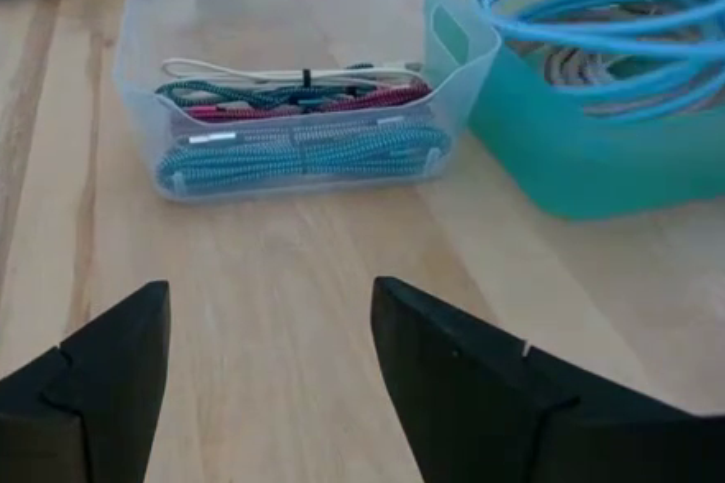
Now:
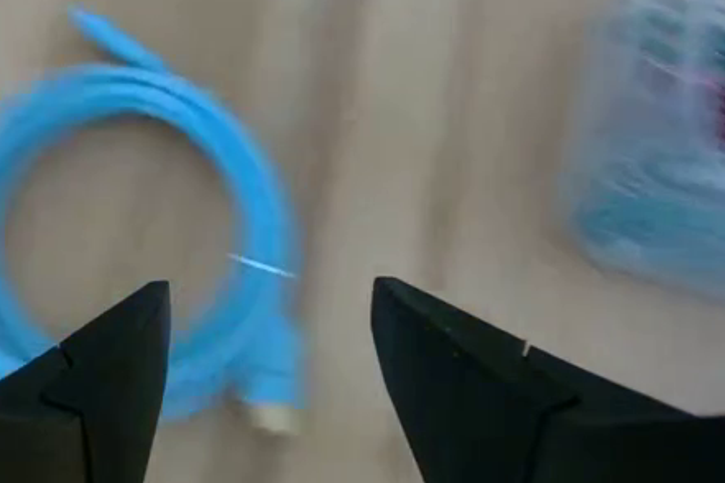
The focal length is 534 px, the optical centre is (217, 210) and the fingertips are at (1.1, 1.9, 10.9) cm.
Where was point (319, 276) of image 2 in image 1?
[7, 265]
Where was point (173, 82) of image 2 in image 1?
out of view
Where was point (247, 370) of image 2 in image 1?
out of view
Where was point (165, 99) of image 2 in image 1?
out of view
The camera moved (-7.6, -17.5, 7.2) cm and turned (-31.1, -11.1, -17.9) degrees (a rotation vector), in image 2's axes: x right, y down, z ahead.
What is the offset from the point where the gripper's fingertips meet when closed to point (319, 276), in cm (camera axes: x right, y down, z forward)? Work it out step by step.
In image 1: (7, 265)
Lens distortion: small
With the camera's turn undone = (7, 265) rotated by (31.1, 11.1, 17.9) degrees = (142, -91)
Disparity in y = -91 - 276 = -367 px
Pixels from centre = -91 - 210 = -301 px
Depth = (focal length * move down - pixels from centre * move ahead) / disparity = (534 * (-17.5) - (-301) * 7.2) / (-367) = (-9345 - (-2167.2)) / (-367) = -7177.8 / (-367) = 19.6 cm
Right of the camera = (x - centre x) * depth / focal length = (319 - 217) * 19.6 / 534 = 3.7 cm
Down from the camera = (y - centre y) * depth / focal length = (276 - 210) * 19.6 / 534 = 2.4 cm
Offset = (right, down, depth) - fingertips = (3.7, 2.4, 19.6) - (1.1, 1.9, 10.9) = (2.6, 0.5, 8.7) cm
Would the fingertips close on that exact spot? no
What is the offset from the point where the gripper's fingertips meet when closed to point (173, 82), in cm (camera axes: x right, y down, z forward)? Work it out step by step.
In image 1: out of view, so can't triangulate
Estimated depth: about 19.8 cm
Right of the camera = (x - centre x) * depth / focal length = (173 - 217) * 19.8 / 534 = -1.6 cm
Down from the camera = (y - centre y) * depth / focal length = (82 - 210) * 19.8 / 534 = -4.7 cm
Offset = (right, down, depth) - fingertips = (-1.6, -4.7, 19.8) - (1.1, 1.9, 10.9) = (-2.7, -6.6, 8.9) cm
Would the fingertips close on that exact spot? no
